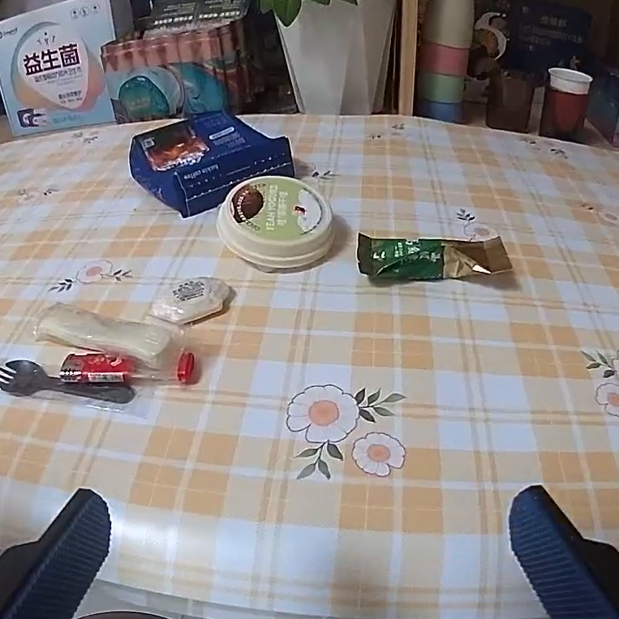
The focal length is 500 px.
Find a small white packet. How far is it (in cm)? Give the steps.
Pixel: (191, 299)
Edges: (150, 314), (230, 287)
Apparent size = sqrt((230 - 150)^2 + (314 - 287)^2) = 84 px
True size: about 5.7 cm
Depth = focal length * true size / apparent size = 500 * 5.7 / 84 = 33.9 cm
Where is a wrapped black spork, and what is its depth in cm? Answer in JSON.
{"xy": [59, 383], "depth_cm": 28.6}
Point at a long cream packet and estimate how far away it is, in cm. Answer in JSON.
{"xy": [105, 329], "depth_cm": 29.4}
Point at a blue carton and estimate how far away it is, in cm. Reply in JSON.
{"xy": [212, 161], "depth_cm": 41.2}
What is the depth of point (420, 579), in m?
0.209
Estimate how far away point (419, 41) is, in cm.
56.7
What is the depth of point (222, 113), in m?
0.515
